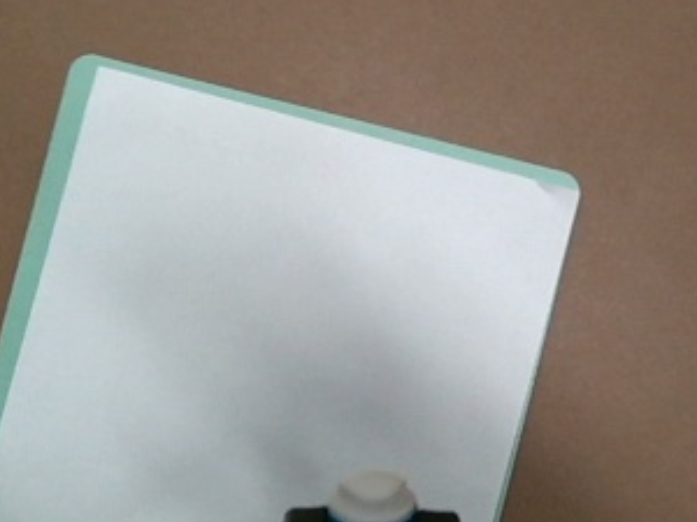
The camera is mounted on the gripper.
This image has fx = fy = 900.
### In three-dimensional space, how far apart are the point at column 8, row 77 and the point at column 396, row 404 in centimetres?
21.6 centimeters

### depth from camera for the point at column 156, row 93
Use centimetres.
38.9 centimeters

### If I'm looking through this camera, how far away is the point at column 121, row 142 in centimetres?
39.0 centimeters

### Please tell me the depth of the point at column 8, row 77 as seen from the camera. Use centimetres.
39.6 centimeters

